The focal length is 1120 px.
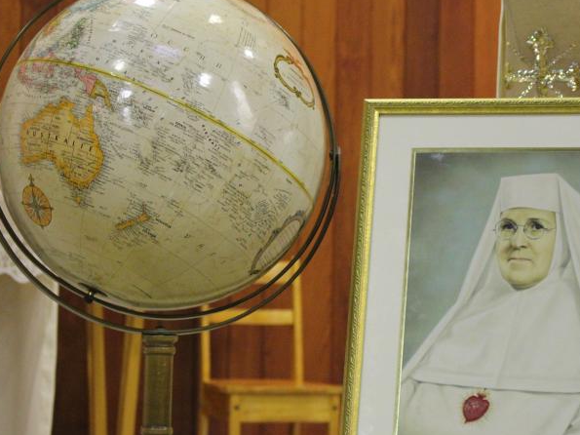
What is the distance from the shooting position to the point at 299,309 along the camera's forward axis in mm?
4449

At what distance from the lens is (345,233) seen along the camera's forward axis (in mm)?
4851

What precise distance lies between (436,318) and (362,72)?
10.4ft

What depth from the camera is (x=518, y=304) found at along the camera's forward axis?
1.81 m

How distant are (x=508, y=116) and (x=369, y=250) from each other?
1.07ft

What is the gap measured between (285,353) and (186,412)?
1.60 feet

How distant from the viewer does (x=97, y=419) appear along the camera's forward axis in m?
4.02

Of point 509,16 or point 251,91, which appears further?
point 509,16

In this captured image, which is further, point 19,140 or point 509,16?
point 509,16

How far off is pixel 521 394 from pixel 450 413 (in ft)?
0.37

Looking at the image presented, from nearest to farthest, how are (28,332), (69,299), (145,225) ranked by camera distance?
(145,225) < (28,332) < (69,299)

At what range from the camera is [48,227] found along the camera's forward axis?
1603 mm

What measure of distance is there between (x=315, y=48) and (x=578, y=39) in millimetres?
2855

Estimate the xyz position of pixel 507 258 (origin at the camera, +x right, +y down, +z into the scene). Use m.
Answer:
(0.36, 0.07, 1.83)

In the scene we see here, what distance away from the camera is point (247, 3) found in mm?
1732

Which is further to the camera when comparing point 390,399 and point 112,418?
point 112,418

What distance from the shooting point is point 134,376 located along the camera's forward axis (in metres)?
4.05

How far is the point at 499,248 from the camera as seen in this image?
184 centimetres

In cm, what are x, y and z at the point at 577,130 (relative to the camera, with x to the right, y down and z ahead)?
(48, -15, 186)

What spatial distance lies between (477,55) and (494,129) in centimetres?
314

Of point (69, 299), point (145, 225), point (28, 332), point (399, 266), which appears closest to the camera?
point (145, 225)

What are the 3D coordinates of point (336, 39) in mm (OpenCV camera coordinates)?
(205, -779, 4912)

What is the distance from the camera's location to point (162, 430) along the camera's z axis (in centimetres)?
172
